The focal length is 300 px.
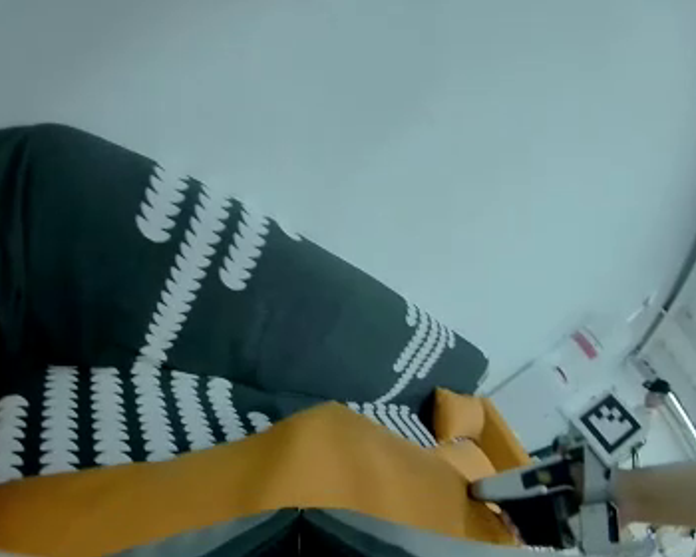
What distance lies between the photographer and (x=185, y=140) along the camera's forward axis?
0.361 metres

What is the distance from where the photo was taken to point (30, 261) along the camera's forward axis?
0.241 m

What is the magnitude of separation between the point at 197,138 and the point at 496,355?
4.412ft

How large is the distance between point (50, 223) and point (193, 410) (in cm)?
33.6

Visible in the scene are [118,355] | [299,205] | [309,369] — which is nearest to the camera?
[118,355]

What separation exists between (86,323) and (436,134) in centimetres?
61.8

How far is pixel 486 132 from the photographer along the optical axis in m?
0.568

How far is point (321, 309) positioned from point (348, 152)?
0.265 meters

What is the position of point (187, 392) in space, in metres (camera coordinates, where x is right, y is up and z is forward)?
(-0.265, -0.182, 0.426)

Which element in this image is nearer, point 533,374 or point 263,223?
point 263,223

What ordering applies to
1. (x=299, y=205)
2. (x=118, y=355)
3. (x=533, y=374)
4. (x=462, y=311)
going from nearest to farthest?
(x=118, y=355) → (x=299, y=205) → (x=462, y=311) → (x=533, y=374)

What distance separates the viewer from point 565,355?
1.546 meters

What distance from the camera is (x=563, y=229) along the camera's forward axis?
0.902m

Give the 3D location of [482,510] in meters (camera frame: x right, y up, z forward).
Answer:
(0.156, -0.234, 0.252)

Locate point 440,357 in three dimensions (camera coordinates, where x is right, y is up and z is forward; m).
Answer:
(0.287, -0.228, 0.893)

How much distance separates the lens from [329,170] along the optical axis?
48.5cm

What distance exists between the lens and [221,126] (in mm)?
375

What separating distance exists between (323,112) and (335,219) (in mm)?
177

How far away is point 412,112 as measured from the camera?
488mm

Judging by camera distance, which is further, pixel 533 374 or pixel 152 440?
pixel 533 374

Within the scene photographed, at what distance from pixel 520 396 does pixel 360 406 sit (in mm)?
1325

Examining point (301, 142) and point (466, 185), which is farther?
point (466, 185)

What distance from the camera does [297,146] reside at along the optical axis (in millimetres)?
441
